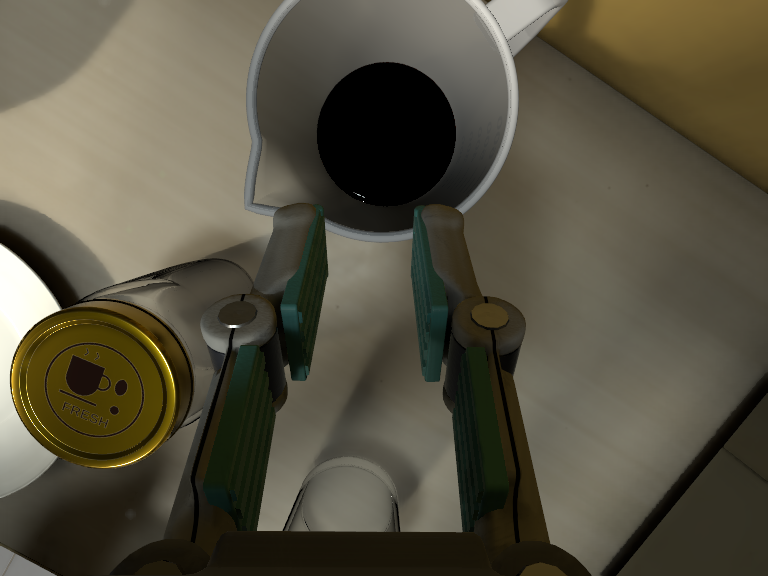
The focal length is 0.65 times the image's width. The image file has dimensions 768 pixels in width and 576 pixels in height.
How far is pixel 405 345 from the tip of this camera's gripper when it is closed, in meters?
0.211

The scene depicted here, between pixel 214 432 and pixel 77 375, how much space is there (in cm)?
16.0

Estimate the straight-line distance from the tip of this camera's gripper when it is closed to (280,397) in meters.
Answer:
0.041

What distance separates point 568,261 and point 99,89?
31.6 cm

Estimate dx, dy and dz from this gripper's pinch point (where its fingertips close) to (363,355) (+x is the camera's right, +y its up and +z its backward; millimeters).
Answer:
(-10, -50, -207)

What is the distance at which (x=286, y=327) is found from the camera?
11.0 cm

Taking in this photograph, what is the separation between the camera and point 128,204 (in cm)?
32.8

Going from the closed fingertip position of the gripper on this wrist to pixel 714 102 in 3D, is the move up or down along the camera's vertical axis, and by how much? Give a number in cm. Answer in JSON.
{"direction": "up", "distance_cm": 9.0}

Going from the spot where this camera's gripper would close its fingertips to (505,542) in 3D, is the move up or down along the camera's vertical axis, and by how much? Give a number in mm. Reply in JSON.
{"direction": "down", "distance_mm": 43}

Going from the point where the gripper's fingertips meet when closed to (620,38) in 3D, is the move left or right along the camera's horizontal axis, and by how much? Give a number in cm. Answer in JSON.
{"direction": "right", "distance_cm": 12.3}

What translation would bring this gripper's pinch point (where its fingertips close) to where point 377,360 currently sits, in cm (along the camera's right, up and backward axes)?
(0.0, -5.4, -20.8)

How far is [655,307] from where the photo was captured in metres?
0.333

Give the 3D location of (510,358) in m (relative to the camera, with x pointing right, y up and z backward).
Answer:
(0.025, -0.014, -0.102)

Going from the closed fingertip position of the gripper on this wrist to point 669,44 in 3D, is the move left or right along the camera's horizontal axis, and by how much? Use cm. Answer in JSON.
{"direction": "right", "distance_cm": 13.7}

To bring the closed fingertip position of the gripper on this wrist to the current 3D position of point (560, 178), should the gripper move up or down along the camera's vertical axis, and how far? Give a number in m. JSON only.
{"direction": "up", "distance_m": 0.065}

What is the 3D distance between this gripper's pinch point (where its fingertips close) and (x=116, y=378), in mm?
134

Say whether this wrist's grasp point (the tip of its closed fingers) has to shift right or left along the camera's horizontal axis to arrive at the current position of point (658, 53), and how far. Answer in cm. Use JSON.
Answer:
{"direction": "right", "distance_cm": 13.8}

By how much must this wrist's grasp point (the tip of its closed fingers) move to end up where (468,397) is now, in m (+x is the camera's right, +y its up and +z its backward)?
(0.019, -0.024, 0.046)

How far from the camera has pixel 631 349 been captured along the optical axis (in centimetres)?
33.9

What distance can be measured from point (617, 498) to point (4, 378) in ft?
1.425
